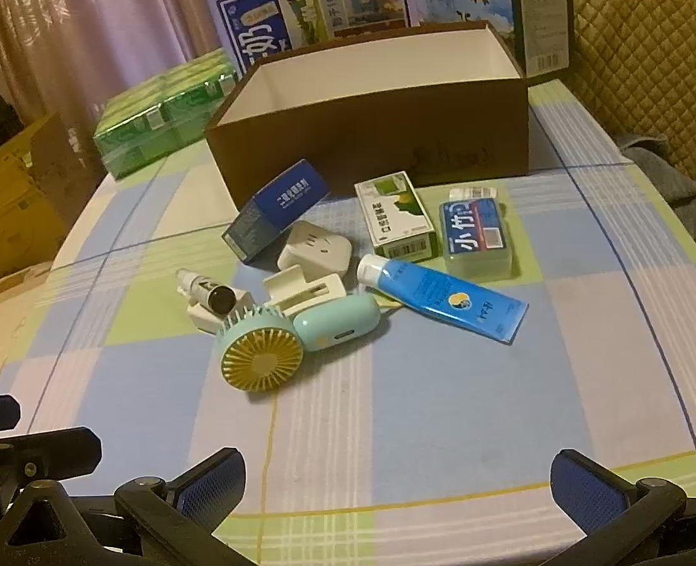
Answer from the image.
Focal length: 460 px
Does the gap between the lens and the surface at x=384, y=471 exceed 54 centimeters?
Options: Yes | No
No
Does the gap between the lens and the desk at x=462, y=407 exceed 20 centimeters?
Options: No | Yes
Yes
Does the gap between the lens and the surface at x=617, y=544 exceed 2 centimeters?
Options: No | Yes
Yes
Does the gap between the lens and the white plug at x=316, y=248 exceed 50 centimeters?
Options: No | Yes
No
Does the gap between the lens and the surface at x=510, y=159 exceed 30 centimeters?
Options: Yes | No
Yes
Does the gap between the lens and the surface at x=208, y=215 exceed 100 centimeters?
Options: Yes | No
No
